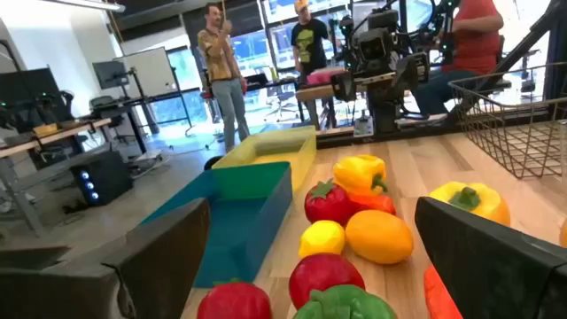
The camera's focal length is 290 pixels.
Q: The green pepper: lateral and vertical shift needed to align the TCP in centimeters? No need to be exact. Say it as you would aloud.
A: right by three centimetres / down by eleven centimetres
Q: Sideways, where's the red fruit near [323, 270] compared to the fingertips in centimeters? No need to be exact. Say it as you would aloud.
A: right by two centimetres
Q: Which direction along the image's vertical axis must the gripper shift to point at the red fruit near [323, 270]?
A: down
